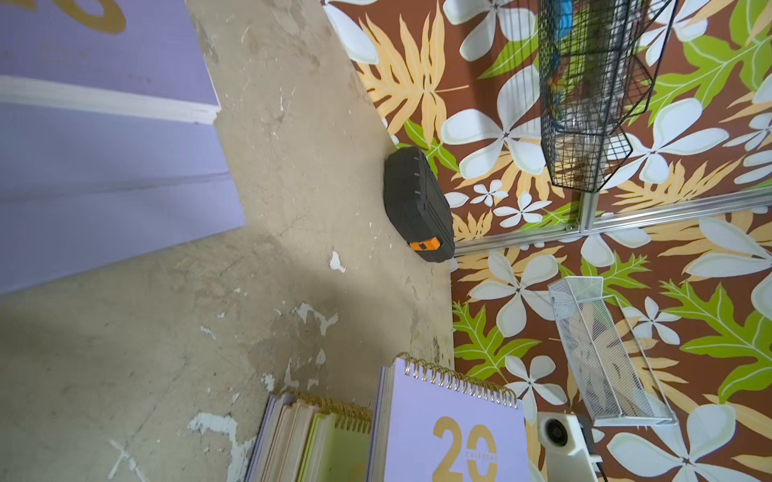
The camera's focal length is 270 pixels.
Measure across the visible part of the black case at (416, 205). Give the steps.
True span ≈ 23.6 cm
Endpoints: (392, 154), (442, 261)
Apparent span = √((442 - 392)² + (261 - 154)²) = 118 px
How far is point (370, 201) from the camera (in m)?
0.423
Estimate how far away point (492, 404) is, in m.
0.212
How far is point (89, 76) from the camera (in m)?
0.134
